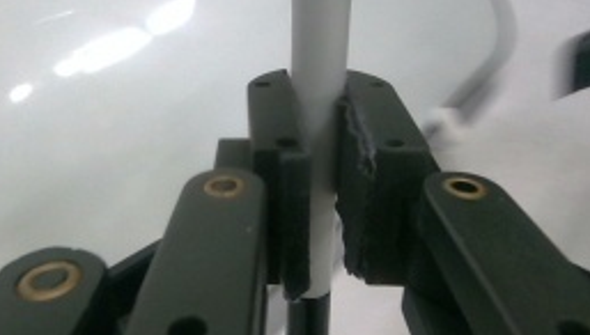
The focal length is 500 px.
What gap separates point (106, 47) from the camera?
6.81 inches

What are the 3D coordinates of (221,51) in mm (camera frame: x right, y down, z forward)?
(-30, -47, 199)

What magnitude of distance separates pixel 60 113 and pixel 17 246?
4.4 cm

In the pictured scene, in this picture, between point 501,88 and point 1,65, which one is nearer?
point 1,65

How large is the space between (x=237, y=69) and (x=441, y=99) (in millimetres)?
127

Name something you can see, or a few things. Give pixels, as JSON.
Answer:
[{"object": "white marker", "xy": [320, 58]}]

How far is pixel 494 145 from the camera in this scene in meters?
0.308

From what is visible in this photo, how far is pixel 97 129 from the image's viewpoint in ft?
0.551

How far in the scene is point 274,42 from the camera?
0.705ft

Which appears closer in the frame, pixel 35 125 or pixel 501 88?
pixel 35 125

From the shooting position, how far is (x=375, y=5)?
0.254 m

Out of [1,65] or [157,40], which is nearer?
[1,65]

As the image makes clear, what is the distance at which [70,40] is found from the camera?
0.166m

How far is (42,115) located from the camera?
0.158m

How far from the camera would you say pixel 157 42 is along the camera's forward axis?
0.604ft

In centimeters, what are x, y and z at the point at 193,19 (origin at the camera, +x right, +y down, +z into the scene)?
(-4.0, -5.8, 19.4)

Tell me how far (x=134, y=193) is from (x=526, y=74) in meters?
0.298

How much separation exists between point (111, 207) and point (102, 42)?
0.058 m
